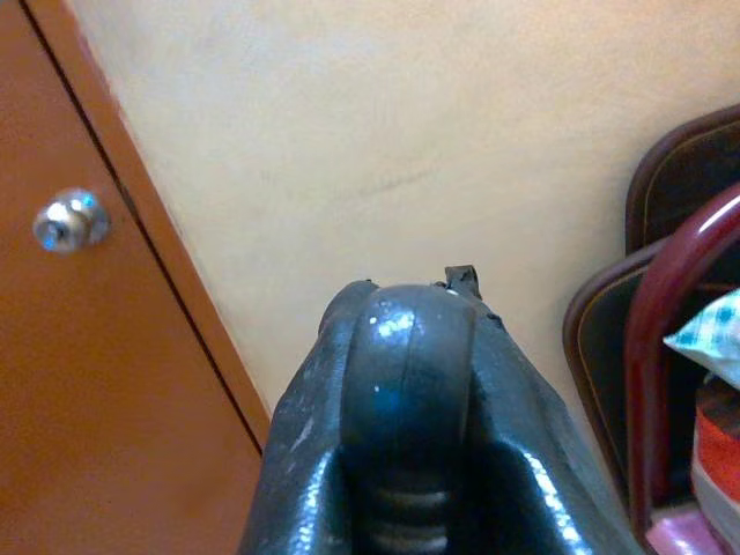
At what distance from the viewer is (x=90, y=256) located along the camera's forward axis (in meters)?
0.546

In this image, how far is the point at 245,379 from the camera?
64.8cm

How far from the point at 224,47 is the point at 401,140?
20.6cm

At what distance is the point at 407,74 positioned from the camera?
49.9cm

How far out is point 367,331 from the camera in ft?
0.205

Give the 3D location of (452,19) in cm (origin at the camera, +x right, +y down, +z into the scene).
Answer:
(8.3, -25.6, 48.1)

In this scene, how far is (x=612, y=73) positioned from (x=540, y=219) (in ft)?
0.579

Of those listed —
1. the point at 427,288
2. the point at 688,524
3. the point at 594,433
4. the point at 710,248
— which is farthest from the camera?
the point at 594,433

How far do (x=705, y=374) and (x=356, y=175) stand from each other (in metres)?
0.441

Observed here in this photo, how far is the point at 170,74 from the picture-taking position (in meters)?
0.485

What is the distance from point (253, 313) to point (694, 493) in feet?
1.915

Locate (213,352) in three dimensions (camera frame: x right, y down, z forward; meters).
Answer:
(-0.211, 0.110, 0.627)

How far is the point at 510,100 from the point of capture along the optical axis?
1.717 feet

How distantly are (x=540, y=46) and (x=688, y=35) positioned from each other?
0.166 m

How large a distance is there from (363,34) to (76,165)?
13.23 inches

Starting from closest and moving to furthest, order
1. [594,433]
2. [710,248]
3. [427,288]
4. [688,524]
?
[427,288]
[710,248]
[688,524]
[594,433]

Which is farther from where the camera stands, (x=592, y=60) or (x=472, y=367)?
(x=592, y=60)

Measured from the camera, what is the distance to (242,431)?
688 millimetres

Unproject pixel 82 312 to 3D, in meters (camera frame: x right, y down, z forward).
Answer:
(-0.354, 0.053, 0.574)

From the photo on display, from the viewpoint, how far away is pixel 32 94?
0.475m

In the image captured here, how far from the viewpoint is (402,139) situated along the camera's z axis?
1.733ft

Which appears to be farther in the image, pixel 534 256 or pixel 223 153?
pixel 534 256

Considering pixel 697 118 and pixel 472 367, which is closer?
pixel 472 367
